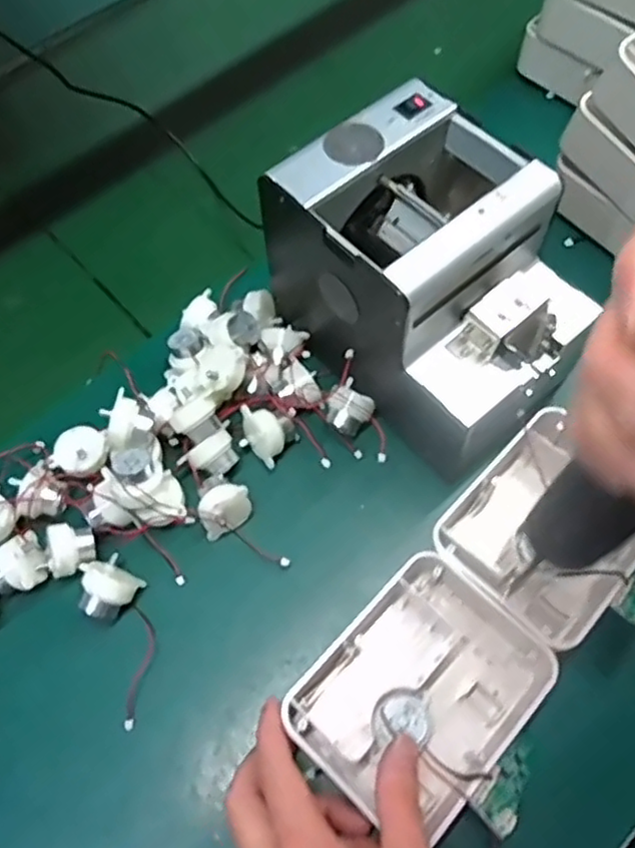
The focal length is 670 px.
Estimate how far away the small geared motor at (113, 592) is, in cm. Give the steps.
Opposite edges: (128, 571), (85, 615)
True span: about 3.8 cm
Apparent span = sqrt((128 - 85)^2 + (615 - 571)^2) = 62 px
Depth = focal length * true span / apparent span = 670 * 3.8 / 62 = 41.1 cm
